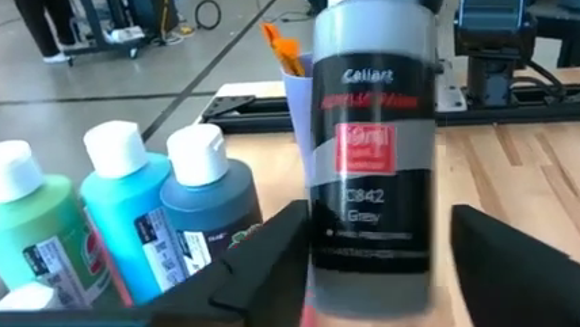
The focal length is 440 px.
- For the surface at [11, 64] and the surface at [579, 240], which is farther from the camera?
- The surface at [11, 64]
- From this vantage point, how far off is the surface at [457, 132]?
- ~519 millimeters
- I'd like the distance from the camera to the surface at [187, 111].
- ~2846 millimeters
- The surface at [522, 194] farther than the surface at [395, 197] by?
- ~303 millimeters
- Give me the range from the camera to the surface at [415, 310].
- ~101 millimeters
